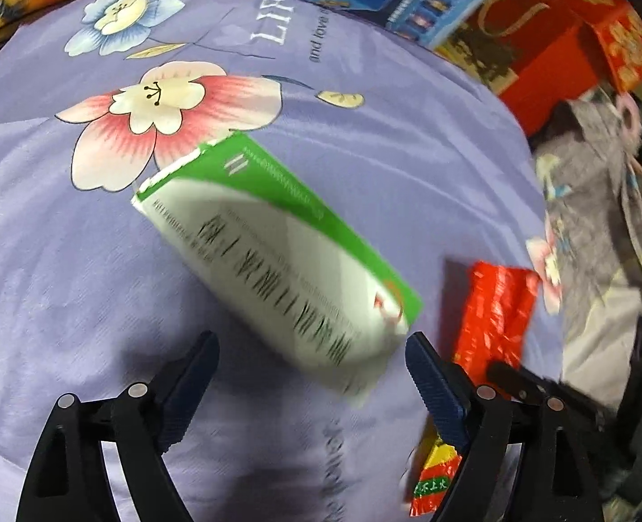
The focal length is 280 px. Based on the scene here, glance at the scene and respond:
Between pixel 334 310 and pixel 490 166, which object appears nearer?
pixel 334 310

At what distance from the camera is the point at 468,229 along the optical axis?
0.843ft

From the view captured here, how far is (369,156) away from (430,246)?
0.092m

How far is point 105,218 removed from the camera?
0.121m

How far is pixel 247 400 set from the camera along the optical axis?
0.125m

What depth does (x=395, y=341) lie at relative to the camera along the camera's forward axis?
0.137 meters

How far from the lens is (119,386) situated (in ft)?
0.325

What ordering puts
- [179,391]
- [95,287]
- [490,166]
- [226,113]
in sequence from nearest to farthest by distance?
[179,391], [95,287], [226,113], [490,166]

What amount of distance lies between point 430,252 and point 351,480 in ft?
0.598

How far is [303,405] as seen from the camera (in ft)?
0.445

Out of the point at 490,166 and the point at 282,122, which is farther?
the point at 490,166

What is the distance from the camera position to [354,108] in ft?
0.662

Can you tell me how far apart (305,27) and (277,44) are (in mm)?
42

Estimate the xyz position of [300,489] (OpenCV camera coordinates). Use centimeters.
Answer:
(-1.0, 12.9, 11.6)

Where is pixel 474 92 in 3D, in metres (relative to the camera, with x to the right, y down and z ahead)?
(0.250, -0.269, 0.330)

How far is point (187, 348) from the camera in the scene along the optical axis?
0.398ft

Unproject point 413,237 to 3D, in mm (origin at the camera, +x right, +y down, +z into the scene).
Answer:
(75, -19, 215)

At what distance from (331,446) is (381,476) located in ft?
0.159

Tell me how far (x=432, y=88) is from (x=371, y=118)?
0.588 feet

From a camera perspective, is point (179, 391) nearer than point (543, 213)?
Yes

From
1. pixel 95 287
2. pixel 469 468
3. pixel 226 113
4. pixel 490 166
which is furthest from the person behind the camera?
pixel 490 166

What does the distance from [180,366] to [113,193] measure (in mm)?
117

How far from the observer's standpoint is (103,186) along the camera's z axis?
124mm
